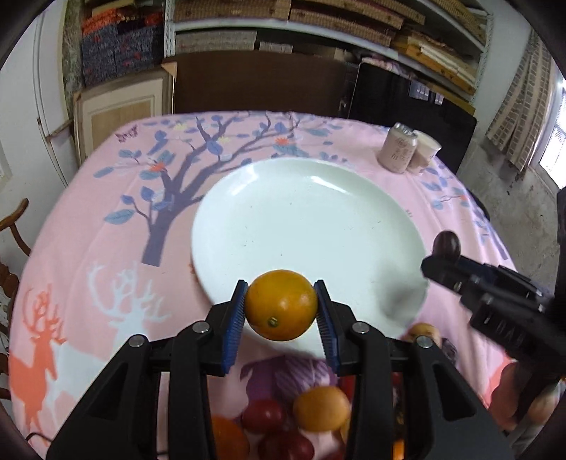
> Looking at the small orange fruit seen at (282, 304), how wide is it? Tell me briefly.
I'd estimate 3.4 centimetres.
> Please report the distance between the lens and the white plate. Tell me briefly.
That's 26.0 centimetres.
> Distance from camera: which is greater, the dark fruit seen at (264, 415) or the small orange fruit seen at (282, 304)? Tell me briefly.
The farther one is the dark fruit.
